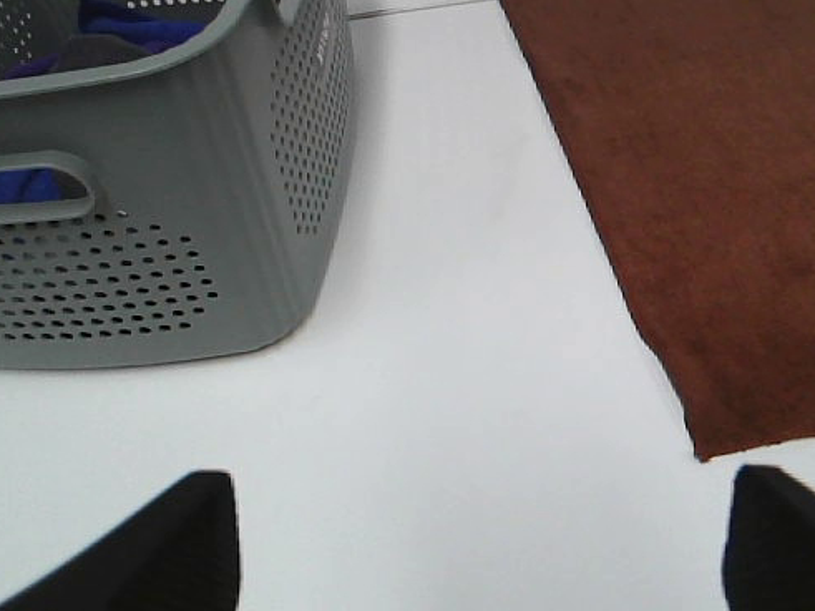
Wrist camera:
<question>How far ahead along the tool axis is the basket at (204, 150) from the TCP? Give it in centimeters. Format: JSON</question>
<answer>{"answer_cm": 25.7}</answer>
<question>The basket sits on which side of the fingers, left or right? Format: JSON</question>
<answer>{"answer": "left"}</answer>
